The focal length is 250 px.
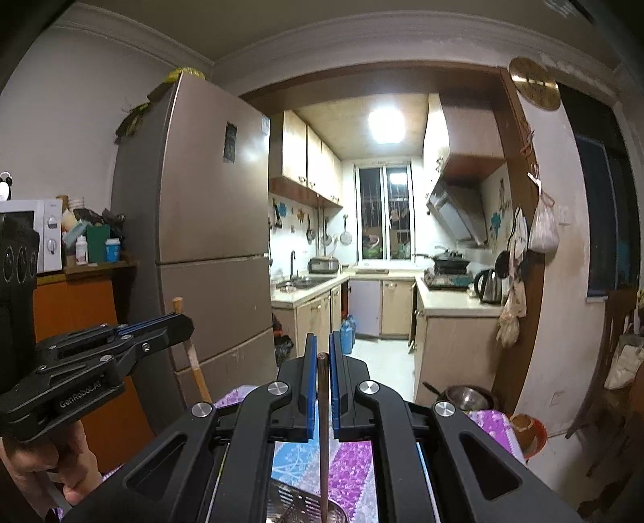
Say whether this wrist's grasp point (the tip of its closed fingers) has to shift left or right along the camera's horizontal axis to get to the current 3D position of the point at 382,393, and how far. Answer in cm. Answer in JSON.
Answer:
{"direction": "right", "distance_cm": 2.0}

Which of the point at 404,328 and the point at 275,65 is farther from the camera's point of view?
the point at 404,328

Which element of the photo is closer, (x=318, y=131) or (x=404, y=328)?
(x=318, y=131)

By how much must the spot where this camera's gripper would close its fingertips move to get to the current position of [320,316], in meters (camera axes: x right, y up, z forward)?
(0.000, -0.301, 1.846)

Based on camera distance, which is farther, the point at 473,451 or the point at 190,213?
the point at 190,213

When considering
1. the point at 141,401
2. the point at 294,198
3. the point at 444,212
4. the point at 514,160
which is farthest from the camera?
the point at 294,198

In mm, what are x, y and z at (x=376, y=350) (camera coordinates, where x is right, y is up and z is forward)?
(615, -836, 2586)

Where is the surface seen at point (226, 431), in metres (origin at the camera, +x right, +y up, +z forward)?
(-0.030, -0.051, 0.064)

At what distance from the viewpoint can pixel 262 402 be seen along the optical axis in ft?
0.240

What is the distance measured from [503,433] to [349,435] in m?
0.591

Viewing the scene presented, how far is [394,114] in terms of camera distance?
1827 millimetres

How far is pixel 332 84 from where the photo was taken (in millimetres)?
1097

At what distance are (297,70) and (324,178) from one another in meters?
1.416

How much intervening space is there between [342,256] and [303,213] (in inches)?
31.37

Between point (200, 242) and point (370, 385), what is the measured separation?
805mm

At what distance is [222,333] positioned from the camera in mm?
853

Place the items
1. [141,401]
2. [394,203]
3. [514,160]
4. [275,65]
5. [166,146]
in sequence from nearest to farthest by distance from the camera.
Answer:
[166,146]
[141,401]
[514,160]
[275,65]
[394,203]

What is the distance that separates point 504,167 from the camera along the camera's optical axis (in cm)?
109.0

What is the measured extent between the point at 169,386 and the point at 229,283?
0.456 m

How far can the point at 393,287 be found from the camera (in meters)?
2.710

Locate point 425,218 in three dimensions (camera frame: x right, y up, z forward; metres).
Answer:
(1.354, 0.724, 2.951)

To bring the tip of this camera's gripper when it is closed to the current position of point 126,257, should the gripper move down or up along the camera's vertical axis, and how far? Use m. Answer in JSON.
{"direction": "up", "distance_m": 0.097}

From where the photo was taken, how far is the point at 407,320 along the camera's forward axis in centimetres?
268.5

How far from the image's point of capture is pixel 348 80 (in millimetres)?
1057

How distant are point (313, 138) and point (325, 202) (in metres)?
0.839

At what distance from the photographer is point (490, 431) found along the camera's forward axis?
0.382 m

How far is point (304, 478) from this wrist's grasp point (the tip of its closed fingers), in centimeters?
40.2
